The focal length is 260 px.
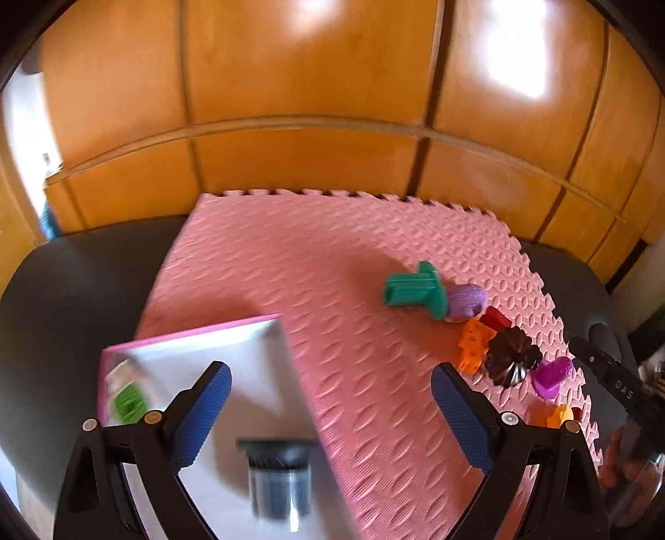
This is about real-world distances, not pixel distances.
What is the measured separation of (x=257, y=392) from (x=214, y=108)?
0.393 metres

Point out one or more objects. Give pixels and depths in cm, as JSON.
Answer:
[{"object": "dark fluted mould", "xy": [513, 361], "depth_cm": 19.4}, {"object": "black ribbed-cap cylinder", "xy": [278, 477], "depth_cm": 12.4}, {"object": "pink-rimmed tray", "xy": [187, 332], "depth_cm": 20.1}, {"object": "orange block", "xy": [474, 344], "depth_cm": 22.6}, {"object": "green label", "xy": [126, 394], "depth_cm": 14.0}]

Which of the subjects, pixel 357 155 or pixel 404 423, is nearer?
pixel 404 423

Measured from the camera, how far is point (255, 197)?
1.288ft

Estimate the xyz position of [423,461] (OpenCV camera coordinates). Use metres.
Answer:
(0.080, 0.148, 0.175)

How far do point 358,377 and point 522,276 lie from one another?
0.328m

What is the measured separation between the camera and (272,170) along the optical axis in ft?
1.265

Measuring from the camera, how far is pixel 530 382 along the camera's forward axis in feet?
0.727

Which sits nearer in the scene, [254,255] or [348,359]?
[348,359]

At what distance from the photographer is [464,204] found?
44.0 centimetres

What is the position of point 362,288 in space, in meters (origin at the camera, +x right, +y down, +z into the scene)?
(0.035, -0.002, 0.289)

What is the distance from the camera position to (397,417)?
0.201 metres

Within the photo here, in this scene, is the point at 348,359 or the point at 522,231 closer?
the point at 348,359

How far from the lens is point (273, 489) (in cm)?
12.0

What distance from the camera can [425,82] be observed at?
0.266 meters

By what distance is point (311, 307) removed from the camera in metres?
0.268

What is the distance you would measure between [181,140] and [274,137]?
6.40 inches

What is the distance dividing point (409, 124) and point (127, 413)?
49.0cm
